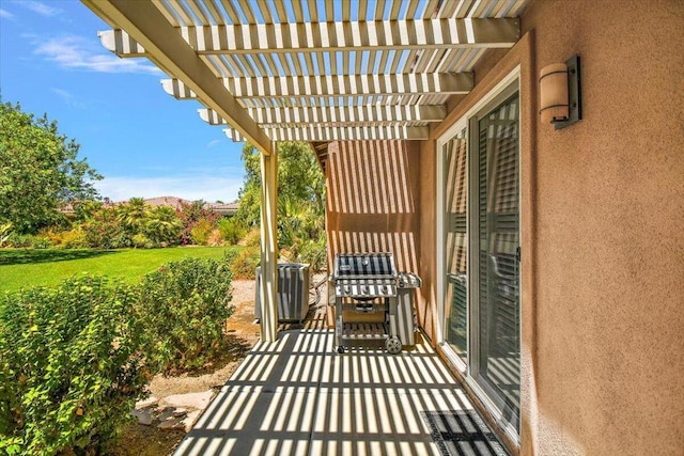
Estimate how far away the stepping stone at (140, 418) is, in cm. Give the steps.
Endpoints: (131, 415), (152, 415)
Actual size ≈ 20.7 cm
Size in pixels = 152 - 131 = 21 px
Focal length ≈ 370 px
Distance from the camera = focal length · actual size / size in pixels = 370 · 20.7 / 21 = 364.7 cm
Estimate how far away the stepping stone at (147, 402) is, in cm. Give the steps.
Endpoints: (135, 404), (159, 400)
Actual size ≈ 25.9 cm
Size in pixels = √((159 - 135)² + (404 - 400)²) = 24 px
Distance from the camera = focal length · actual size / size in pixels = 370 · 25.9 / 24 = 399.3 cm
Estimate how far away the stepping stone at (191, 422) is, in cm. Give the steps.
Endpoints: (200, 410), (185, 431)
Actual size ≈ 25.8 cm
Size in pixels = √((200 - 185)² + (431 - 410)²) = 26 px
Distance from the camera = focal length · actual size / size in pixels = 370 · 25.8 / 26 = 367.2 cm
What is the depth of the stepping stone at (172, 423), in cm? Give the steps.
Endpoints: (156, 426), (184, 426)
Actual size ≈ 26.3 cm
Size in pixels = 184 - 156 = 28 px
Distance from the camera = focal length · actual size / size in pixels = 370 · 26.3 / 28 = 347.5 cm
